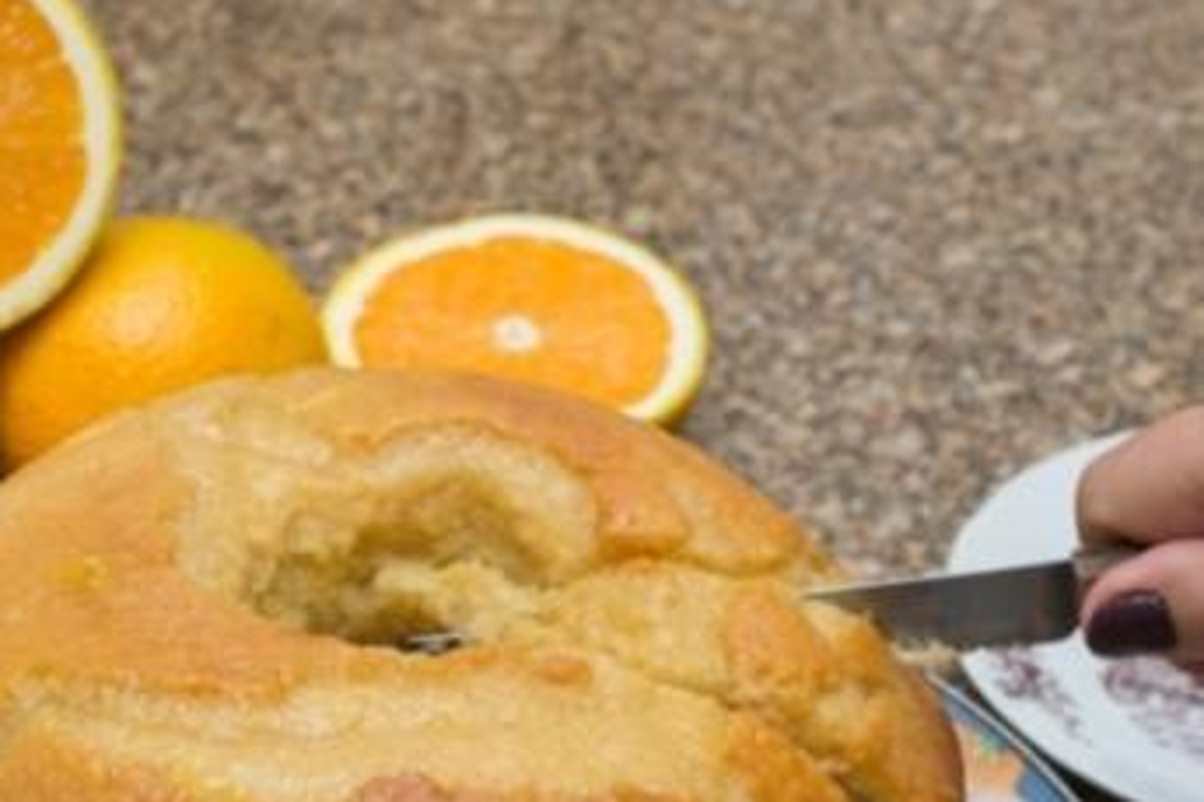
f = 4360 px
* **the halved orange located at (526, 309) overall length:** 9 centimeters
